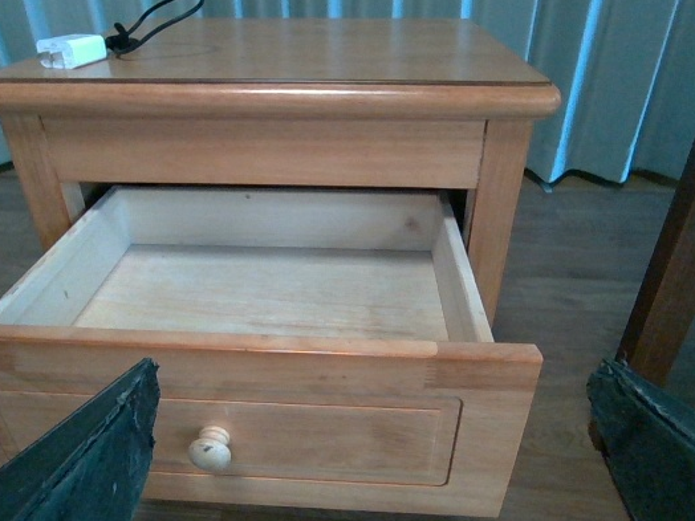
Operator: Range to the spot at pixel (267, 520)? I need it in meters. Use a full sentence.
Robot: The camera sees the spot at pixel (267, 520) at a depth of 0.627 m.
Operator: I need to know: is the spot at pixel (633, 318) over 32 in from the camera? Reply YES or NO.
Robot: NO
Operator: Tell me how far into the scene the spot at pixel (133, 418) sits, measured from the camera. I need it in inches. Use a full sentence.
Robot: In this image, the depth of the spot at pixel (133, 418) is roughly 3.2 in.
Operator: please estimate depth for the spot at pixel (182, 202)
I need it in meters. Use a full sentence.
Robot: The distance from the camera to the spot at pixel (182, 202) is 0.544 m.
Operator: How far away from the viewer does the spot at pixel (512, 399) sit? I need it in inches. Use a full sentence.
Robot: The spot at pixel (512, 399) lies at roughly 11.8 in from the camera.
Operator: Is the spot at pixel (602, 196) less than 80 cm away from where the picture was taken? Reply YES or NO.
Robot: NO
